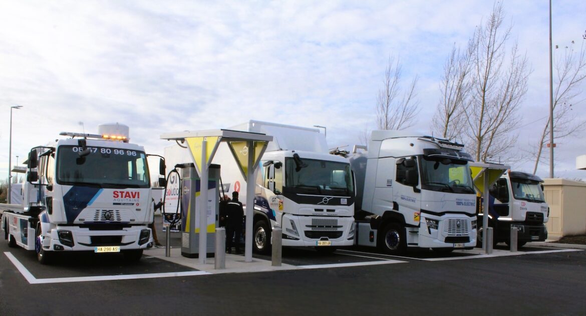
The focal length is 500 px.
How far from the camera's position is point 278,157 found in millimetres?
13297

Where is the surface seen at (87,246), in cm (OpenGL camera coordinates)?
(-410, -178, -1009)

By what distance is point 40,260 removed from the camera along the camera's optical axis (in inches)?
422

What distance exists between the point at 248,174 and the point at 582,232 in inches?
697

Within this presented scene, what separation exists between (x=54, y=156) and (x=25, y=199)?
3.31 metres

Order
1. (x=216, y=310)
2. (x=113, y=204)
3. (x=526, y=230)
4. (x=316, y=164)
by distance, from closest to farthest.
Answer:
1. (x=216, y=310)
2. (x=113, y=204)
3. (x=316, y=164)
4. (x=526, y=230)

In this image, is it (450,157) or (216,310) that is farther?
(450,157)

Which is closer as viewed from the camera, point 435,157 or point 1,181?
point 435,157

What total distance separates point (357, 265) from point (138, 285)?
5187 mm

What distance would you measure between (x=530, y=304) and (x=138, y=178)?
25.8 ft

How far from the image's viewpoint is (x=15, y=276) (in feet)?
30.1

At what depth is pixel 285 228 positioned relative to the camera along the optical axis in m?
12.8

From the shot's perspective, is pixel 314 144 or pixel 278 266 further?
pixel 314 144

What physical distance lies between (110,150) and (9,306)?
463cm

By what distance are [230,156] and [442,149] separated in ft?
20.1

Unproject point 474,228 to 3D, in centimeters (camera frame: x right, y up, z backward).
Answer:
(509, -199, -1420)

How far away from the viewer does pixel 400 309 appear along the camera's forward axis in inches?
282

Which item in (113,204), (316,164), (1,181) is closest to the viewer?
(113,204)

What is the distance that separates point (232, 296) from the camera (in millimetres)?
7715

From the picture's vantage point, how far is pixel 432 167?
13656 mm

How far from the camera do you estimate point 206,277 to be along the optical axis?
9.34 metres

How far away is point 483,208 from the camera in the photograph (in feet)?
57.2

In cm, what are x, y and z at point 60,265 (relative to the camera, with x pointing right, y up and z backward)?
(-487, -226, -1057)
